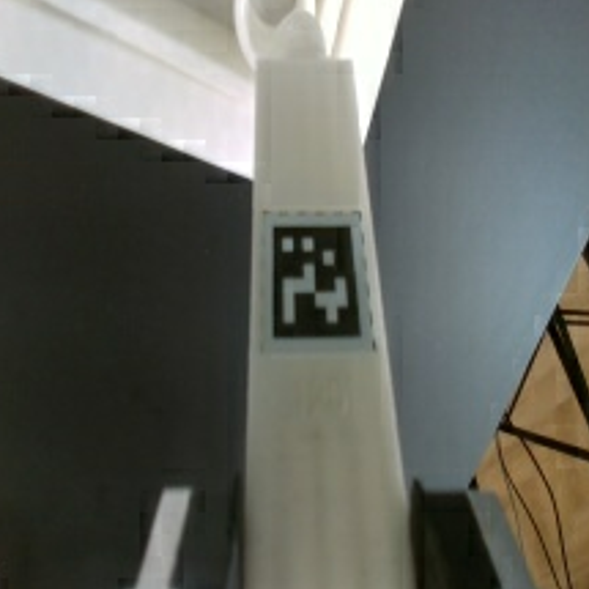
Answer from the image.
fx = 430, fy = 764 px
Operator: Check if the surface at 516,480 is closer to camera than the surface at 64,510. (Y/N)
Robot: N
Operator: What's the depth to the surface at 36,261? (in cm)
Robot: Approx. 23.9 cm
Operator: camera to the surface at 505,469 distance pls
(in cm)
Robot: Approx. 154.9 cm
